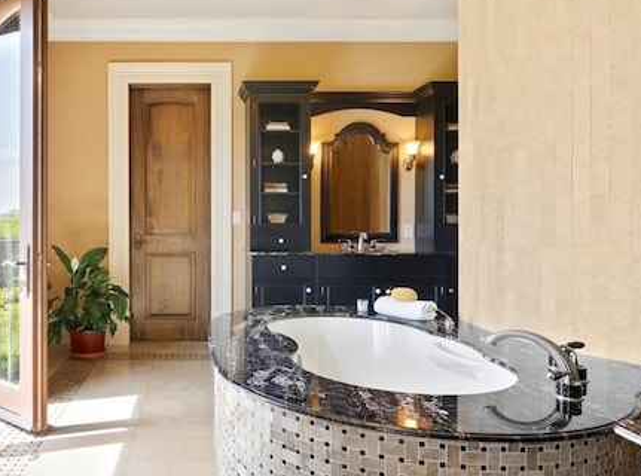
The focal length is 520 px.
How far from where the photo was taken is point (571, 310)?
86.3 inches

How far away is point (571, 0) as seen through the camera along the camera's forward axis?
215 cm

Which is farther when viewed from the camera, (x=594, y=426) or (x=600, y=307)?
(x=600, y=307)

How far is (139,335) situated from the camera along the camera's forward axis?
474cm

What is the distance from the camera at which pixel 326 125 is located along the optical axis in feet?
15.6

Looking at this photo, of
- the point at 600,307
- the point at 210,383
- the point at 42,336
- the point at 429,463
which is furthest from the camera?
the point at 210,383

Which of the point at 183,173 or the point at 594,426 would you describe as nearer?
the point at 594,426

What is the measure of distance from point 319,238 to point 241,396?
3.06m

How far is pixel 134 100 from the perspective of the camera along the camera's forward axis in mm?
4665

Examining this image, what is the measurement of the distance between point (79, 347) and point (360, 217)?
2.68 m

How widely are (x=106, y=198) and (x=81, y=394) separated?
1849 millimetres

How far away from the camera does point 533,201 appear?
91.7 inches

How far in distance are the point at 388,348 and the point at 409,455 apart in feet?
4.23

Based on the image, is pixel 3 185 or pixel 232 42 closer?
pixel 3 185

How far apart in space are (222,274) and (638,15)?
3.53 m

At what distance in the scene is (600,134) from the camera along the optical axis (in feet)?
6.84

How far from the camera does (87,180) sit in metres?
4.51

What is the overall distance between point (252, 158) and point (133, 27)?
1.58 metres

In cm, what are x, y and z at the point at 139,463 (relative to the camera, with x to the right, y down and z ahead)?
(-87, 108, 244)

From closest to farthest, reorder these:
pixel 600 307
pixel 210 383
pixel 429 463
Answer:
pixel 429 463, pixel 600 307, pixel 210 383

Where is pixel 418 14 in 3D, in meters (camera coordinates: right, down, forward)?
(0.83, -1.92, 4.59)

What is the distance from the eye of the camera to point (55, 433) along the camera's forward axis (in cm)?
274

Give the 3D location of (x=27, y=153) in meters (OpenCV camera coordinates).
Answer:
(-1.58, -0.45, 2.68)
